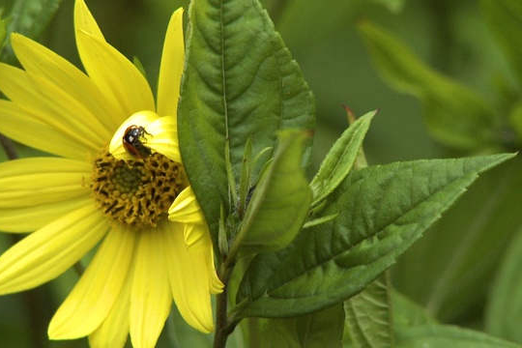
Query: Say the depth of the flower center disc. Give it in inches.
Result: 10.4 inches
Query: Say whether the yellow petal located at (24, 183) sits closer to the lens than the green leaf located at (357, 235) does. (yes/no)
Result: No
Query: What's the distance between the spot at pixel (206, 159) and the green leaf located at (357, 235)? Give it in inches.
Result: 1.1 inches
Query: What depth would a depth sensor at the camera report for the spot at pixel (101, 236)? Give it in inches.
Result: 10.2 inches
Query: distance camera the spot at pixel (146, 289)
Give it in inches.
Result: 9.6 inches
Query: I'm wondering how far the yellow petal located at (24, 183) is from the flower center disc located at (135, 188). Give it in inches.
Result: 1.0 inches
